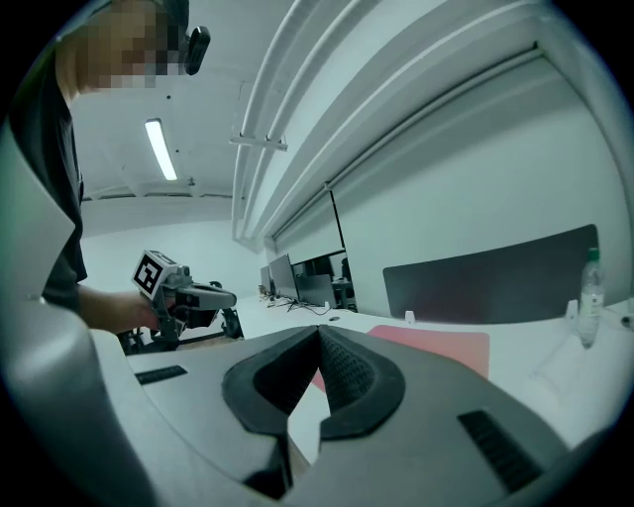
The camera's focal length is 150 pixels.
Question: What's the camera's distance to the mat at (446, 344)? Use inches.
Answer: approximately 13.2 in

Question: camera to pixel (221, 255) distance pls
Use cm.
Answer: approximately 285.8 cm

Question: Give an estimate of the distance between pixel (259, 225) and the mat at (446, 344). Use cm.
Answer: approximately 276.6 cm

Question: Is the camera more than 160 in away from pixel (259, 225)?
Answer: no

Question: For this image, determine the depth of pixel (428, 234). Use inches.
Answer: approximately 27.1 in

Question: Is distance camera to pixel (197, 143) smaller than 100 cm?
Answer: no

